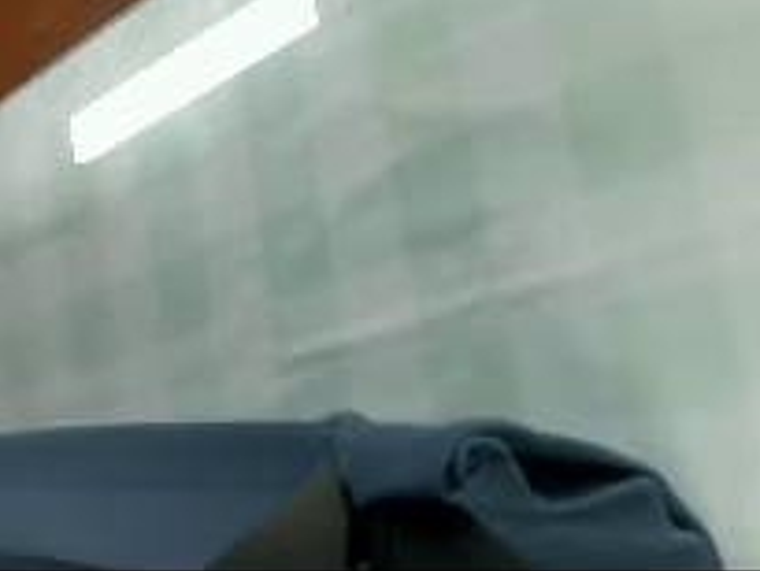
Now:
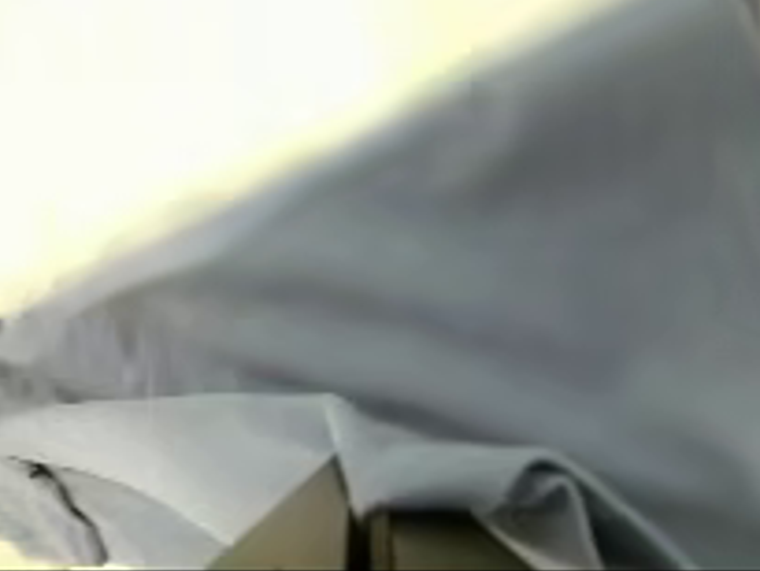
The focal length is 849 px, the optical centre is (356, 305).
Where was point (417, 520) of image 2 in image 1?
on the gripper
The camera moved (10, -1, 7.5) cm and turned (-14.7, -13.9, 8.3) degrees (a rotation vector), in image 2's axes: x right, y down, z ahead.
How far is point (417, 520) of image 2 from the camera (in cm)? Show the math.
Match in image 1: it moves with the camera, so can't triangulate
Depth ≈ 15.0 cm
